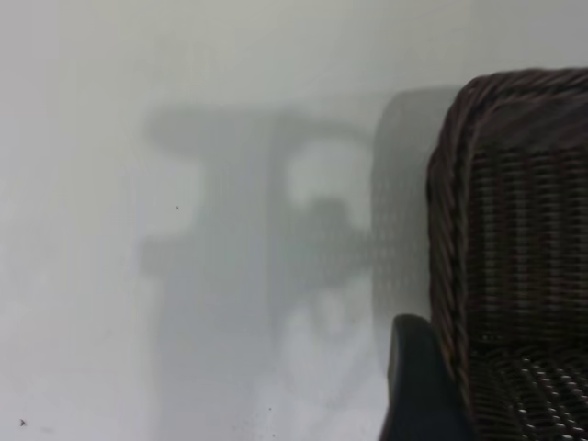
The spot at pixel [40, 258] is 0.0 in above the work surface.
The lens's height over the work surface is 14.4 in.
